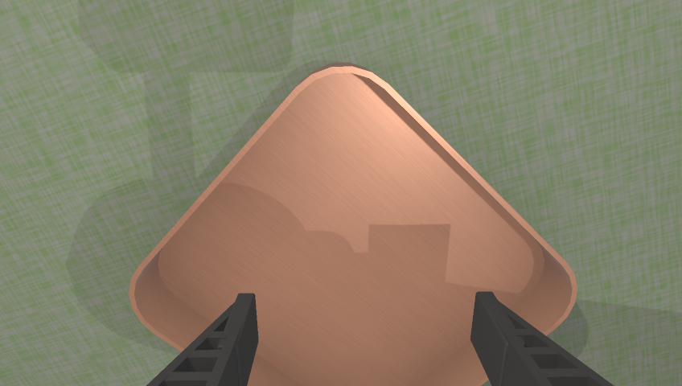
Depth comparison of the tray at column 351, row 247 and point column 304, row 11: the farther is the tray at column 351, row 247.
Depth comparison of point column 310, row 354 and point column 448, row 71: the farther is point column 310, row 354.
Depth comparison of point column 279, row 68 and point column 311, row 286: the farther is point column 311, row 286.
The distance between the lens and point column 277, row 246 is 7.2 inches.
